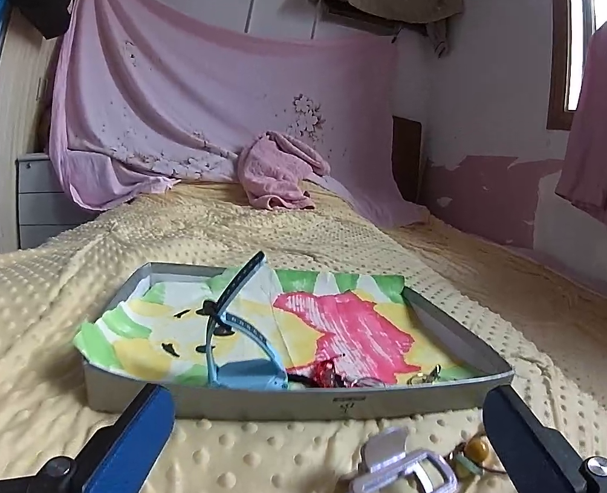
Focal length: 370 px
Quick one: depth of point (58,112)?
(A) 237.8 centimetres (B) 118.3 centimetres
(B)
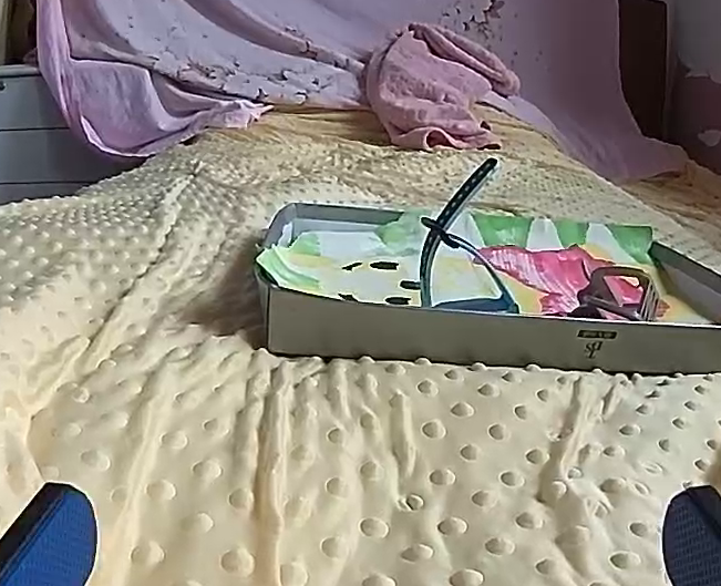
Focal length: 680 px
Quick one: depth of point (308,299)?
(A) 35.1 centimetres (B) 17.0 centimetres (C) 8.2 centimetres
(A)
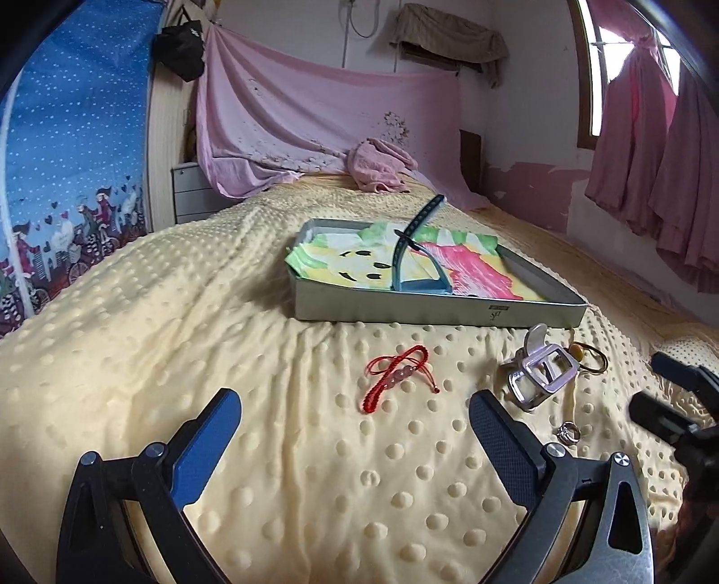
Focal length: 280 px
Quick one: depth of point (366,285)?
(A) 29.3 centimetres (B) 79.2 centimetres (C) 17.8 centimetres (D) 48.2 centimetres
(A)
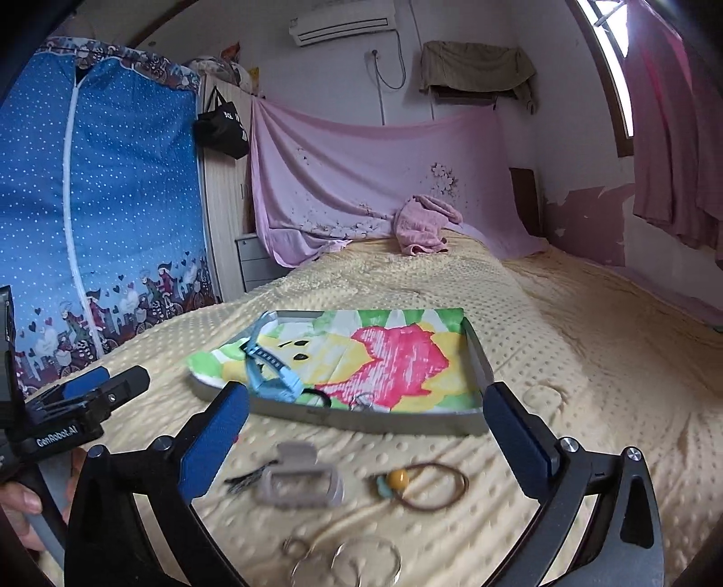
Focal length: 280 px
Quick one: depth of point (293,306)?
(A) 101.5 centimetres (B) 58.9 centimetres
(B)
